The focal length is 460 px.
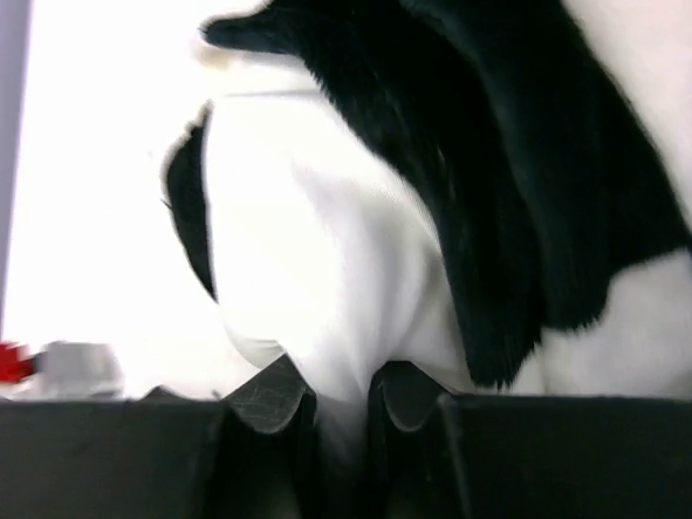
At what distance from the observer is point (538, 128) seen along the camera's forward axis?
13.6 centimetres

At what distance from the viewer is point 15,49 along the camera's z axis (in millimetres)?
627

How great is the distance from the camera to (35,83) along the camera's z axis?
23.15 inches

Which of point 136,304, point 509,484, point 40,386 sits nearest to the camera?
point 509,484

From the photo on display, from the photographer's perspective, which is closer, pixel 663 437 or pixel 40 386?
pixel 663 437

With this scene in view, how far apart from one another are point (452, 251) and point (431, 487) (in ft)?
0.339

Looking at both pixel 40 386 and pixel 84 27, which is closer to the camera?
pixel 40 386

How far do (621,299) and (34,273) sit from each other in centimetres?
65.5

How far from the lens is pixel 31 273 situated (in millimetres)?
586

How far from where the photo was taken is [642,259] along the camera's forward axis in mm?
134

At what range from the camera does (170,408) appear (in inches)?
1.31

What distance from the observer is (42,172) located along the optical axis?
577mm

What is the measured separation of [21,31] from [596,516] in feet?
2.718

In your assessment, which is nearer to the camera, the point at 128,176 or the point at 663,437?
the point at 663,437

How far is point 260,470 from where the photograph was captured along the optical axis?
0.162ft

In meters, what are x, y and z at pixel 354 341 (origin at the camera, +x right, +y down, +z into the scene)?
(0.002, 0.019, 0.107)

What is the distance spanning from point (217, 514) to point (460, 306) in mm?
98

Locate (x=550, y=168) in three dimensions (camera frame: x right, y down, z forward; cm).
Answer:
(6.0, -2.7, 13.5)

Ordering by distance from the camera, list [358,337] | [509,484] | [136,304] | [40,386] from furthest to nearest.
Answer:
[136,304] → [40,386] → [358,337] → [509,484]

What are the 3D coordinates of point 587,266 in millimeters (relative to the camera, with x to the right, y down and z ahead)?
(70, 2, 133)

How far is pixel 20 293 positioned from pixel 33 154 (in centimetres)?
18.2

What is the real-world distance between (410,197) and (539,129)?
4.4 cm

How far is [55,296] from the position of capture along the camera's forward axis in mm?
558
